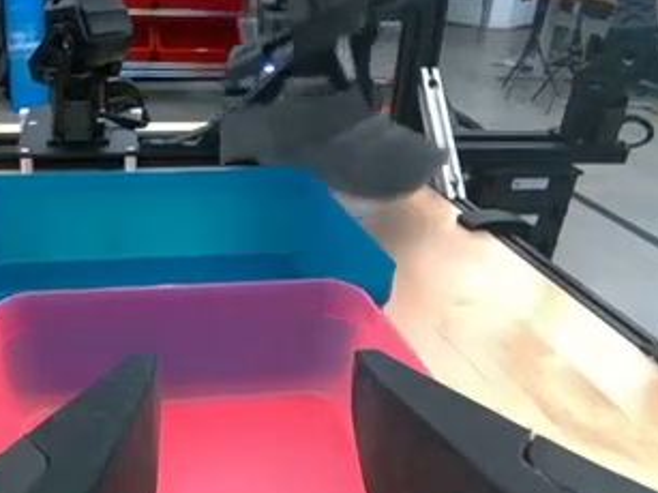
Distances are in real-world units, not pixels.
1. distance from the point at column 211, row 444 to the point at column 16, row 346?
0.110 m
2. how far away is the point at column 558, row 166 from the point at column 626, row 208
2.852 m
3. What's the camera depth reading for the point at column 211, row 444?
0.341 m
4. Quick one: depth of the point at column 626, row 208?
3.518 m
5. Camera distance of the point at column 558, row 166?
0.880 m
6. Along the viewing direction, how far away is the point at column 511, row 335?
0.488 m
7. Distance of the point at column 352, row 39 from the lens?
0.563 m
